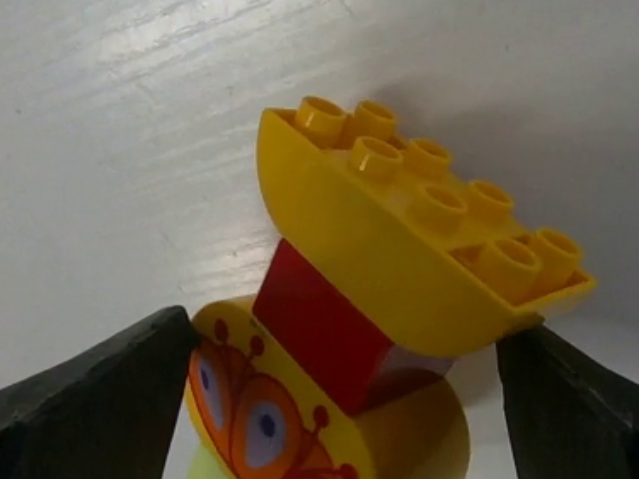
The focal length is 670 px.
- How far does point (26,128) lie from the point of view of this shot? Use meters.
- 0.181 m
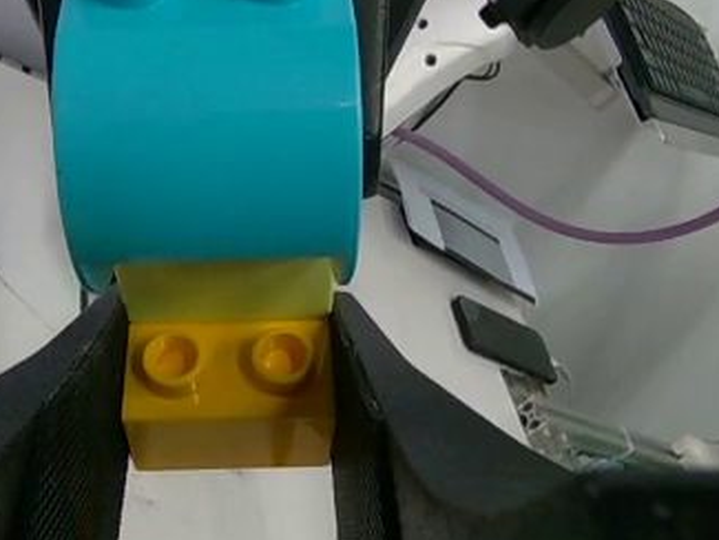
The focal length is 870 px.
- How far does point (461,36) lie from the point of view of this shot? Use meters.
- 0.509 m
